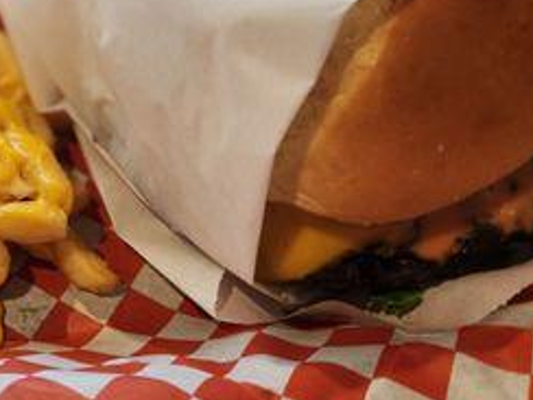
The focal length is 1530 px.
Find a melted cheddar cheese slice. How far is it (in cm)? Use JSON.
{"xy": [313, 241], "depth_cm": 40.3}
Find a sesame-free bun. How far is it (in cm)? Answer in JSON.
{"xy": [440, 77], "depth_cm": 38.1}
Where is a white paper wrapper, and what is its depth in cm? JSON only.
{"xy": [237, 33], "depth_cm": 38.7}
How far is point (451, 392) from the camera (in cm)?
38.4
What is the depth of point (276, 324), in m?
0.419
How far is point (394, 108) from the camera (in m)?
0.382
